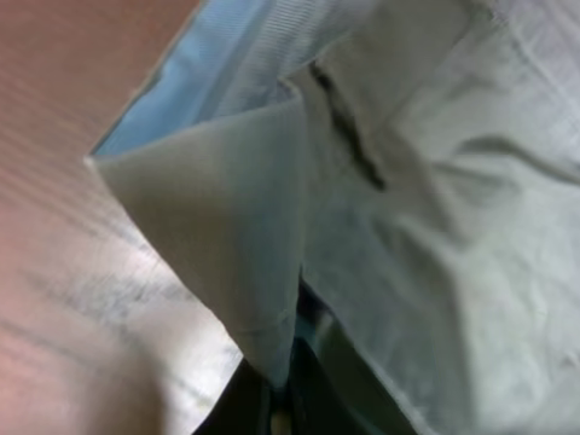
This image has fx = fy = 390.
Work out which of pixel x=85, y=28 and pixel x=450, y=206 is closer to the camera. pixel x=85, y=28
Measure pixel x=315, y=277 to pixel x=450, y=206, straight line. 8.1cm
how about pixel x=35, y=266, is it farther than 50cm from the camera no
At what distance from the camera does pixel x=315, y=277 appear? 21.8cm
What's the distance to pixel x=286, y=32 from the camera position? 18.2cm
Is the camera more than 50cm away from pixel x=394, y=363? no
